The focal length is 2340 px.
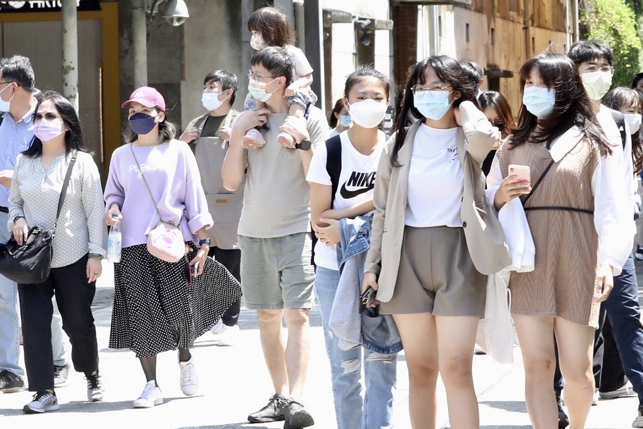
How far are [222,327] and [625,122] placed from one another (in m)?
6.43

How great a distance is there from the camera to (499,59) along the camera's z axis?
221 feet

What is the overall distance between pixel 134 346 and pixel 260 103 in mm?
2071

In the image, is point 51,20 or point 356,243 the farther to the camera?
point 51,20

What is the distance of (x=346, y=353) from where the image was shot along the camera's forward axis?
1073 centimetres

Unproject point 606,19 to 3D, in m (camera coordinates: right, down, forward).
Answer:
(9.38, -6.40, 77.06)

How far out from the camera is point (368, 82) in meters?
10.8

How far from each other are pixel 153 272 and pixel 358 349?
3287 millimetres

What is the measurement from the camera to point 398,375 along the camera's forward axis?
15.1 meters

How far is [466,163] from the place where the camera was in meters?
9.64

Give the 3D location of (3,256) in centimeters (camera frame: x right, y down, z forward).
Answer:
(-184, 24, 1359)

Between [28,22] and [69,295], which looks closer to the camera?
[69,295]

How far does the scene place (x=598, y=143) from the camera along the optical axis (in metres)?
10.1

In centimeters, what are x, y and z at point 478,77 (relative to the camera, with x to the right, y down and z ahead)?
(79, -68, 1173)

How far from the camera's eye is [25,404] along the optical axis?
13.9 metres

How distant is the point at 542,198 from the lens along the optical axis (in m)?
10.1

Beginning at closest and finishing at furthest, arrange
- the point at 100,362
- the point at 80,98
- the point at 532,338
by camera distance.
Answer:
the point at 532,338
the point at 100,362
the point at 80,98

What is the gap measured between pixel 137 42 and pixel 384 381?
2036 centimetres

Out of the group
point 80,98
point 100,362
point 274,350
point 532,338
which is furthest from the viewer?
point 80,98

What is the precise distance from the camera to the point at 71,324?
13859 millimetres

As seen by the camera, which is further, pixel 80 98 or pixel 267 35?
pixel 80 98

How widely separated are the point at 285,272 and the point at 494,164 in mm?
2228

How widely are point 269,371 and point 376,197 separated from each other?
276cm
